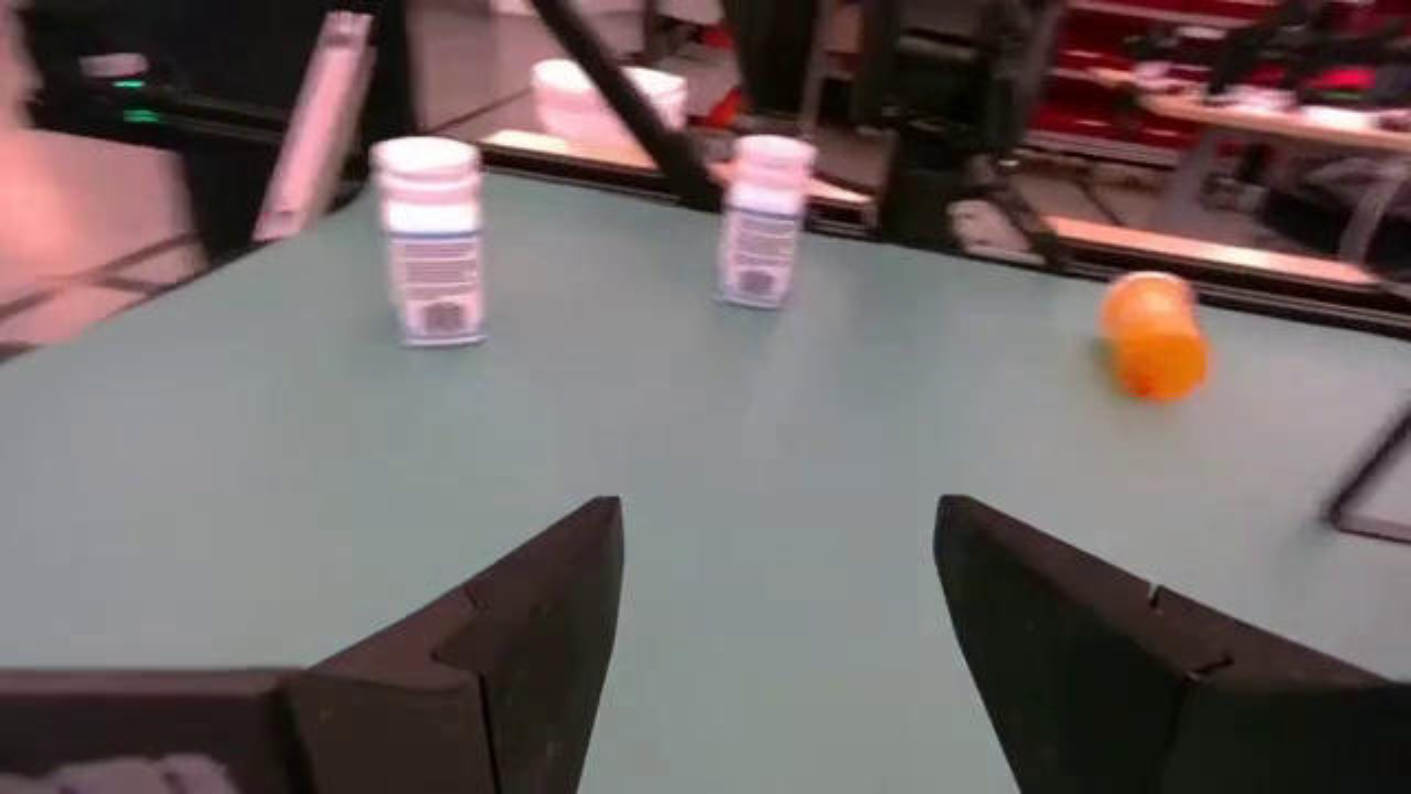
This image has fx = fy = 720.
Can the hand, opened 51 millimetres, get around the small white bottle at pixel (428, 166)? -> yes
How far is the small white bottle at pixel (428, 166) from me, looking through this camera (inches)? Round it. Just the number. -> 11
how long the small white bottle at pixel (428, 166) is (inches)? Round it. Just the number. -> 4
